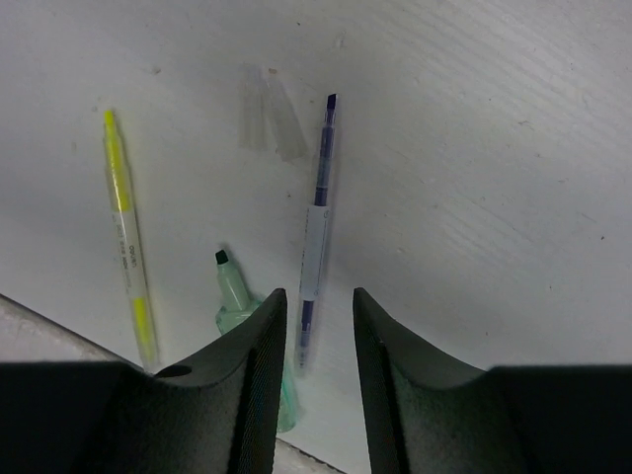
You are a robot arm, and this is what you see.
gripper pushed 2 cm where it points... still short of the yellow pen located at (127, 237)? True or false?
True.

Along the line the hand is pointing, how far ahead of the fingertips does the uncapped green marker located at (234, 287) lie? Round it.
I'd say 2 cm.

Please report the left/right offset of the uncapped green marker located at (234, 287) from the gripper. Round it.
4 cm to the left, approximately.

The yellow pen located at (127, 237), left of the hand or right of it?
For the yellow pen located at (127, 237), it's left.

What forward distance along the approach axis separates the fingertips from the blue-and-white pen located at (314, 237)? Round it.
Around 3 cm to go.

